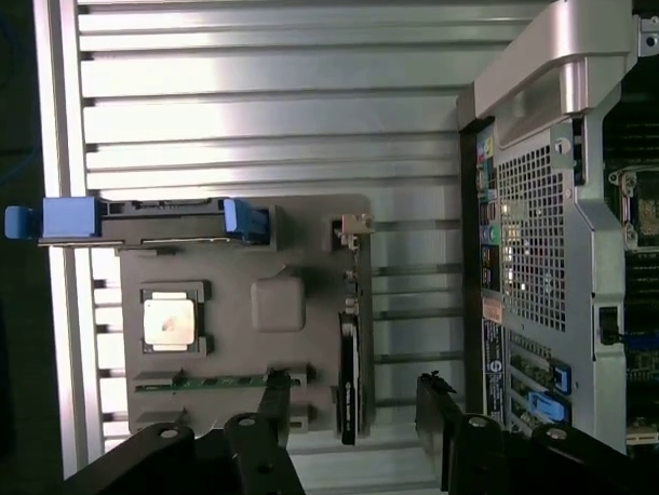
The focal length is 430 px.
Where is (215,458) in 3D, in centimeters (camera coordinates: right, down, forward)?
(-2.6, 4.8, 9.6)

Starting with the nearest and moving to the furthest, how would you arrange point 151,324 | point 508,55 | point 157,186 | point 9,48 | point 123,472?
point 123,472 < point 508,55 < point 151,324 < point 157,186 < point 9,48

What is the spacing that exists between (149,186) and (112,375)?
0.17 metres

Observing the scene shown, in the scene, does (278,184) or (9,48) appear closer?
(278,184)

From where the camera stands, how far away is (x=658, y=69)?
0.904 feet

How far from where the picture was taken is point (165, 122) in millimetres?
377

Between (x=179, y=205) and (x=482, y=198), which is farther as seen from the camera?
(x=482, y=198)

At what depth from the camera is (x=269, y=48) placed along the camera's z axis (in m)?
0.38

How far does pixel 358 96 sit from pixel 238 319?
224mm

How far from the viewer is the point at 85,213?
21.7 cm

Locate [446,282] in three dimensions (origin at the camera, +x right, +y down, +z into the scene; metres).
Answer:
(0.106, 0.032, 0.384)

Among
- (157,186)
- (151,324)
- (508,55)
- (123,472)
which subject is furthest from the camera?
(157,186)

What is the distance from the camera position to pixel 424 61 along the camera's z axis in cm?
38.0

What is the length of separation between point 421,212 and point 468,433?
0.30 meters

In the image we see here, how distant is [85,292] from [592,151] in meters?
0.40

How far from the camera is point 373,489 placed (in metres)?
0.39

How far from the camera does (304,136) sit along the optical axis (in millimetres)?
380

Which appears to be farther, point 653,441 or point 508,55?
point 653,441

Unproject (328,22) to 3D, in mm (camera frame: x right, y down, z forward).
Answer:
(0, -200, 378)

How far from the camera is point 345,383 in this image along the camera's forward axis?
30.1 cm

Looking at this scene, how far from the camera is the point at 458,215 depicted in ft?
1.25

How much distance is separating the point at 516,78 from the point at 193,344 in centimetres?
31.1

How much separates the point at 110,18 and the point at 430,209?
328mm
